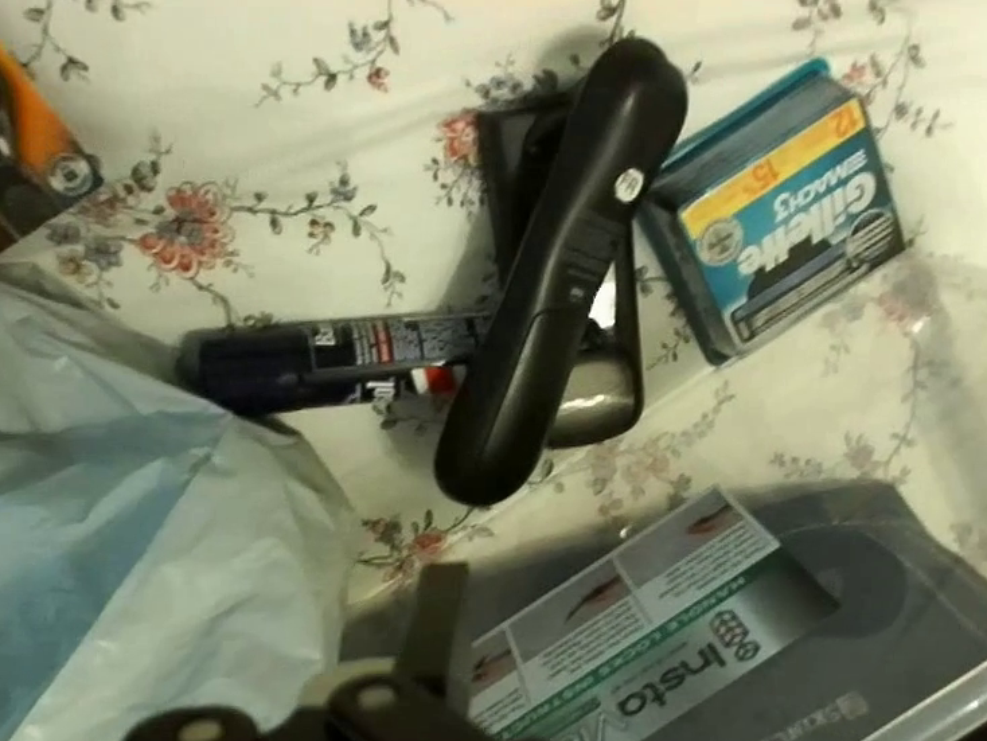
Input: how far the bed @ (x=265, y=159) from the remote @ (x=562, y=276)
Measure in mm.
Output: 124mm
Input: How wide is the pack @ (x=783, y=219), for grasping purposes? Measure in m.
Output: 0.100m
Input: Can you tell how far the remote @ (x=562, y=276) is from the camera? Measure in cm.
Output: 39.0cm
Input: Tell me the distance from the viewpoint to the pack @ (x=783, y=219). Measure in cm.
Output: 41.3cm
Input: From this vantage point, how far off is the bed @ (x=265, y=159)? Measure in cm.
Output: 38.3cm
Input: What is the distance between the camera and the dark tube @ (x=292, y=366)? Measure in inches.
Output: 15.8in
